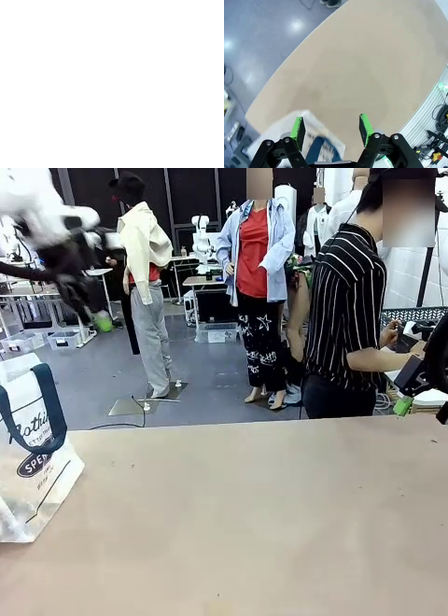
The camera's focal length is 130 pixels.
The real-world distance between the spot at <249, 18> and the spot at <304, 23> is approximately 0.797 m.
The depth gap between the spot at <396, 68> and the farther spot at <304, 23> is 0.770 m.
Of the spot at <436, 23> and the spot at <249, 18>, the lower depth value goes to the spot at <436, 23>.
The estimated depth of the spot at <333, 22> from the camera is 0.454 m.
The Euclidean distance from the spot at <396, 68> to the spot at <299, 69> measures 0.404 m.
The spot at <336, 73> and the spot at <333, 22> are 0.200 m apart.
